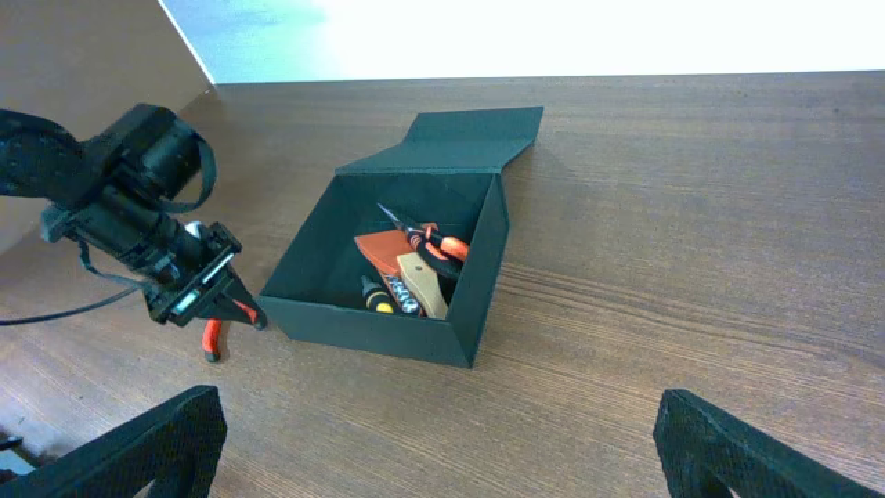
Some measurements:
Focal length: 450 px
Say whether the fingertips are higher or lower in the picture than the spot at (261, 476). higher
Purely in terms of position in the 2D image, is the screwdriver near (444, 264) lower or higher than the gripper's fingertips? higher
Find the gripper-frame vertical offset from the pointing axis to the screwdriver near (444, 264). 13.8 cm down
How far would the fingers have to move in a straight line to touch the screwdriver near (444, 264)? around 37.0 cm
